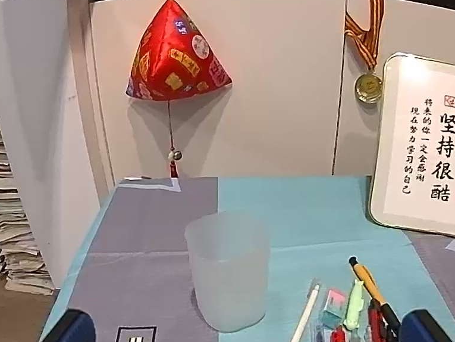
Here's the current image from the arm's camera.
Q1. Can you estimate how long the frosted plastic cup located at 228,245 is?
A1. 11.2 centimeters

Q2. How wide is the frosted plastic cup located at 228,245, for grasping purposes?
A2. 6.7 centimeters

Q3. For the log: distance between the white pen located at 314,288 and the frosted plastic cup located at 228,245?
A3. 11.5 centimeters

